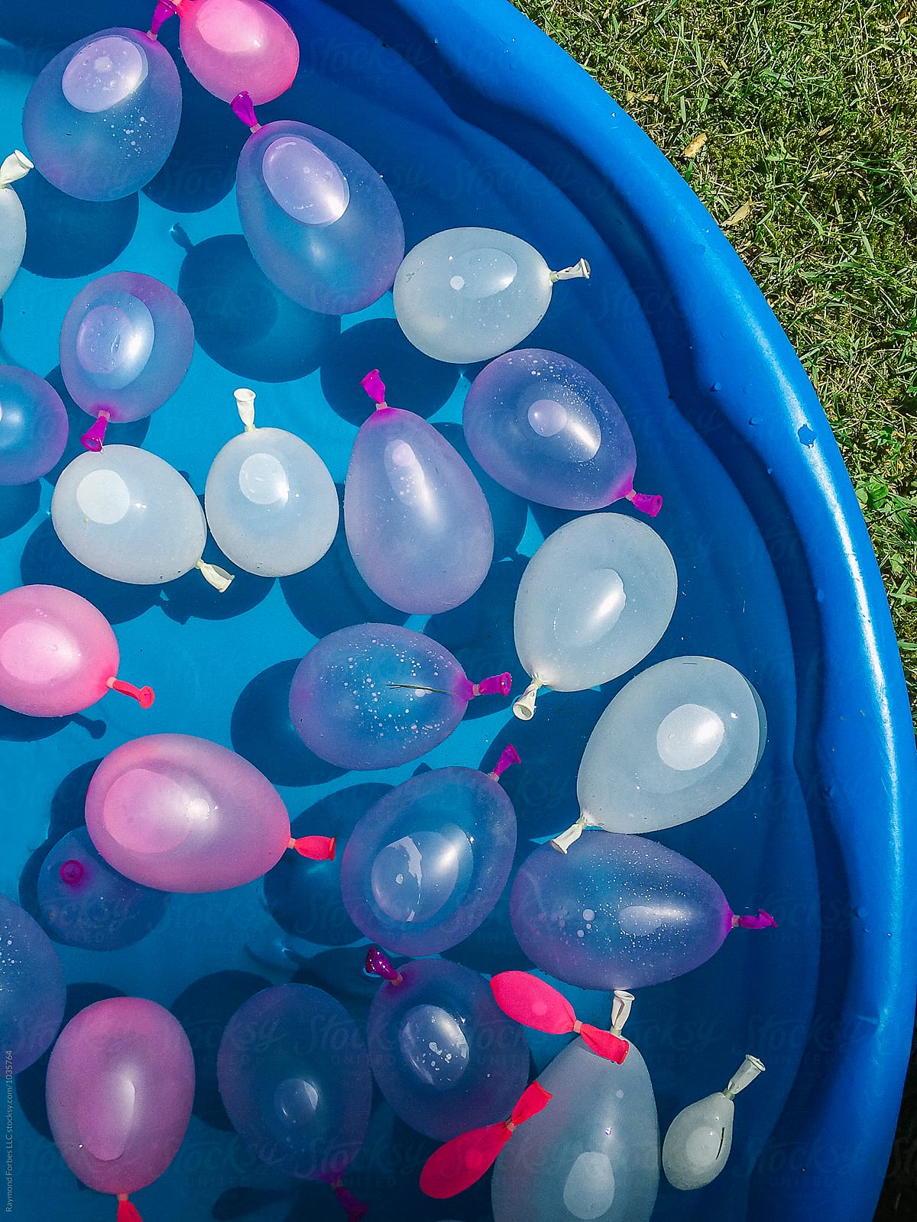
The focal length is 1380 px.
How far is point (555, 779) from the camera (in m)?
0.557
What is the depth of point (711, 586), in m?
0.545
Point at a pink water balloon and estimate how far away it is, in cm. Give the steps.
Location: (189, 816)
Opposite edges: (89, 791), (333, 849)
Apparent span = √((333 - 89)² + (849 - 791)²) = 251 px
Real span ≈ 8.9 cm
Distance from the camera = focal length × real span / apparent span = 1380 × 8.9 / 251 = 48.9 cm
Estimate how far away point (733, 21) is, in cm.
64.6
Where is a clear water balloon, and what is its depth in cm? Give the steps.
Location: (619, 913)
Opposite edges: (511, 903), (776, 922)
Apparent span = √((776 - 511)² + (922 - 903)²) = 266 px
Real span ≈ 9.5 cm
Distance from the camera = focal length × real span / apparent span = 1380 × 9.5 / 266 = 49.3 cm
